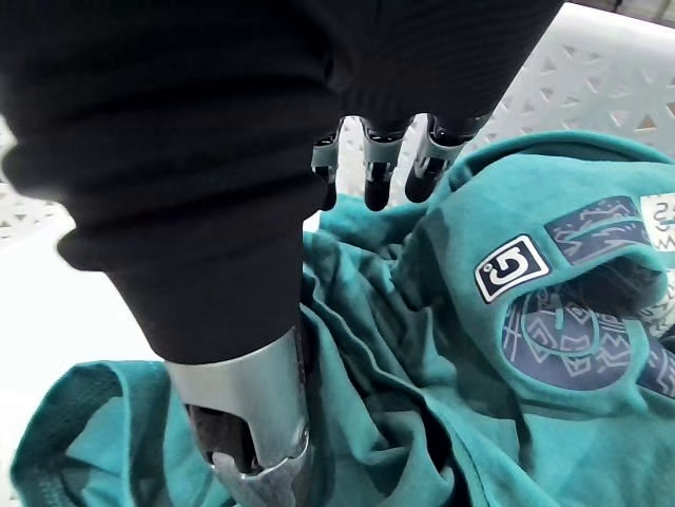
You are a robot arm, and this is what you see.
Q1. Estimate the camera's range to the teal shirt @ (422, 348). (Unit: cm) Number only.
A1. 13.0

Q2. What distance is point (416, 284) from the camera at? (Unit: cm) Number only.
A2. 14.8

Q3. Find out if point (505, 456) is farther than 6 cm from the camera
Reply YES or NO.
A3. YES

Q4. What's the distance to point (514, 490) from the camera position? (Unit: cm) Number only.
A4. 9.1

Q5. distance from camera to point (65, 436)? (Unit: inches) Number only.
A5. 4.9

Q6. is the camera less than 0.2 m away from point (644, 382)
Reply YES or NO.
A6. YES

